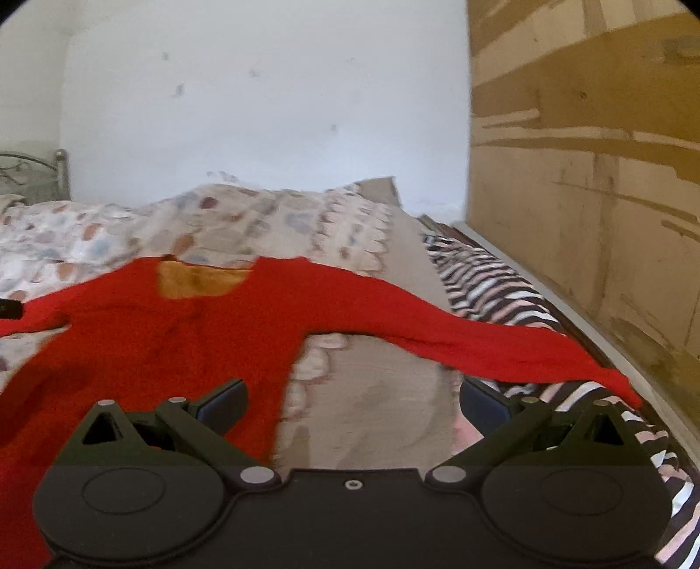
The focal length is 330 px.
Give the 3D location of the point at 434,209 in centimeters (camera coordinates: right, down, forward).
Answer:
(36.9, -42.2, 143.2)

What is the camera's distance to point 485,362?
0.339 m

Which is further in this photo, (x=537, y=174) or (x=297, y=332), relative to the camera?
(x=537, y=174)

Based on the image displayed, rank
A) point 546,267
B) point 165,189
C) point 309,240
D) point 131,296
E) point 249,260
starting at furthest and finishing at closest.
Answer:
point 165,189, point 546,267, point 309,240, point 249,260, point 131,296

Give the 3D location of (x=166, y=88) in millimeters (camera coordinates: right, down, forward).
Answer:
(-940, -1068, 1181)

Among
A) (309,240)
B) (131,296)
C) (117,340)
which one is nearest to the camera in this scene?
(117,340)

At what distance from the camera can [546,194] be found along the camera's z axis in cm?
72.3

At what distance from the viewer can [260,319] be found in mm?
346

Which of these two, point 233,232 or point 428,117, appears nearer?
point 233,232

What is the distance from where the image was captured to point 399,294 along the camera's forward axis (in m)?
0.434

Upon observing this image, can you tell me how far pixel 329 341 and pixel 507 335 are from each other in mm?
218

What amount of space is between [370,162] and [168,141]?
1021 mm

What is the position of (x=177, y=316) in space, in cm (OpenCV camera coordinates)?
(-21.0, 1.7, 34.8)

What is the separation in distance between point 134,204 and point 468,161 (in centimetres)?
172.4

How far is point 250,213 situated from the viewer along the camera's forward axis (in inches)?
25.68

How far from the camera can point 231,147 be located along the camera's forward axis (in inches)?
52.39

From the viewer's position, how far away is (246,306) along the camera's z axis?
0.375 metres

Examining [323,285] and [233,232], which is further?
[233,232]

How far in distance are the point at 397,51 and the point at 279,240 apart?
1190 millimetres

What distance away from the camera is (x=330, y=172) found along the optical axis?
4.539ft

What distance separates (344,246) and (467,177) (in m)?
1.077

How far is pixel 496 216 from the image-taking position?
108.1cm

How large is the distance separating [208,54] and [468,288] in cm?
158.1
